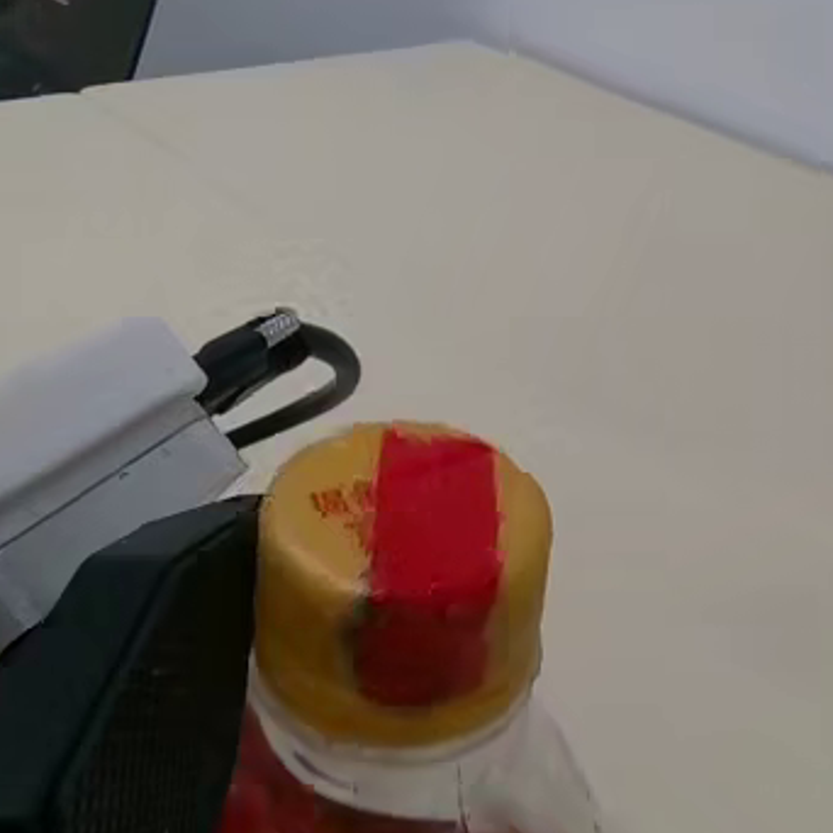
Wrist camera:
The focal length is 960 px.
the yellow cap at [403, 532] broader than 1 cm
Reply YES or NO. YES.
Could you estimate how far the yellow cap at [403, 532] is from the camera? 9.1 cm.
